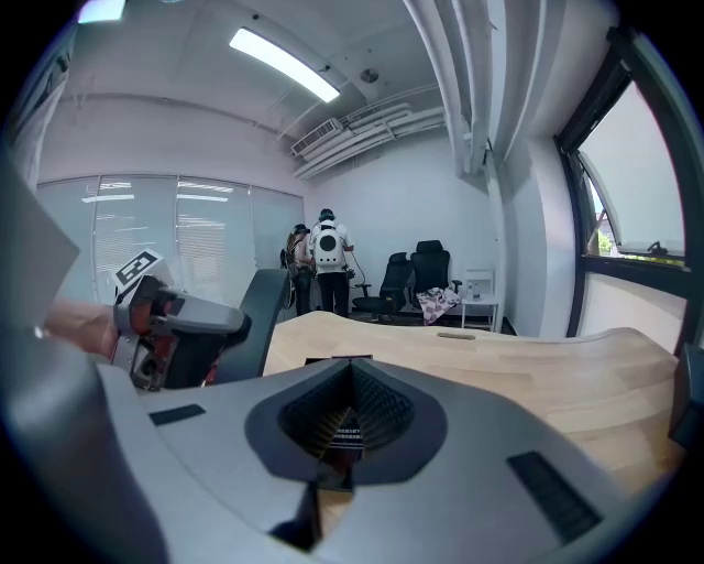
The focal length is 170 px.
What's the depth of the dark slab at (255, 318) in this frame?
0.15 metres.
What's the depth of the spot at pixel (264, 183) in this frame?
2.50 metres.
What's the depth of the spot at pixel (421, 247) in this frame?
2.18 metres.
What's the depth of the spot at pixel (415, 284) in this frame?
2.20 metres.
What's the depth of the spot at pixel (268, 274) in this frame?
0.18 metres.
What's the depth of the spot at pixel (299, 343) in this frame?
0.54 metres.
